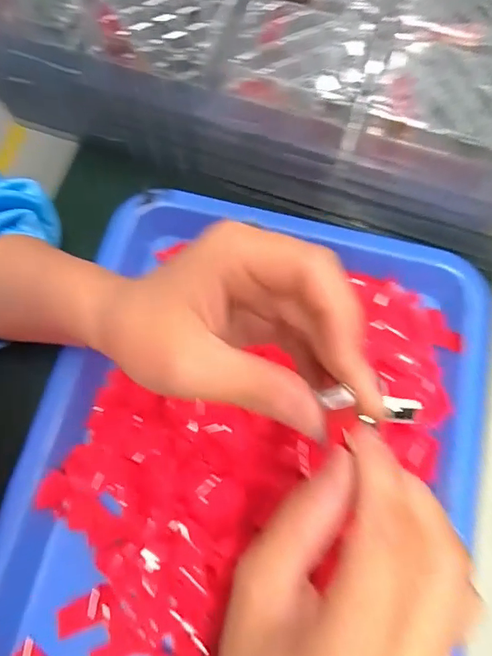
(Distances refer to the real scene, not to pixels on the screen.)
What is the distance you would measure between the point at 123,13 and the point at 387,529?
30.4 cm

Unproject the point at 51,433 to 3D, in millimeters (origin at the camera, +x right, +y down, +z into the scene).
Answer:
(-116, 62, 296)

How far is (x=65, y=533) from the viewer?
298mm

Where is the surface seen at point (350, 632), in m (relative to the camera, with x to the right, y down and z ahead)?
(0.030, 0.085, 0.139)

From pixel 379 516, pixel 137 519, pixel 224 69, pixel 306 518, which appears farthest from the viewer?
pixel 137 519

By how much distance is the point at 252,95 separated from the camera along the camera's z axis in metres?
0.273

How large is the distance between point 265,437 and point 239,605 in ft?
0.415

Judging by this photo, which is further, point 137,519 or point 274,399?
point 137,519

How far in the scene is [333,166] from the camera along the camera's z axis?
0.967 feet

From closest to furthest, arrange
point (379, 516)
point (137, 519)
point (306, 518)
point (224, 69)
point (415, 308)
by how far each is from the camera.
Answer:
point (379, 516)
point (306, 518)
point (224, 69)
point (137, 519)
point (415, 308)

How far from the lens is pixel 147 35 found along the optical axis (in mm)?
270

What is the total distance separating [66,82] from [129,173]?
8.8 cm

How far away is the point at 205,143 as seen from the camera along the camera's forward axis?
1.040ft

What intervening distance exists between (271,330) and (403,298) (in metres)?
0.163

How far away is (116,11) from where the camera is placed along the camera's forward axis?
275mm

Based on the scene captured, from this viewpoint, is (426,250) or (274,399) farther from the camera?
(426,250)

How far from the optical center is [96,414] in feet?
1.031

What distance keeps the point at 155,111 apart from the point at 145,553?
0.275 m

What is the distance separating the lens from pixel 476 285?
0.316 m

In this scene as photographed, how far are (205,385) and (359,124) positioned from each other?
18.3 cm

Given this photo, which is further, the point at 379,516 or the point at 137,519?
the point at 137,519

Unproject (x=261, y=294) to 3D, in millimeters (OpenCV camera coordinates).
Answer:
(7, -14, 185)

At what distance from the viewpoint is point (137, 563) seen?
0.946 feet
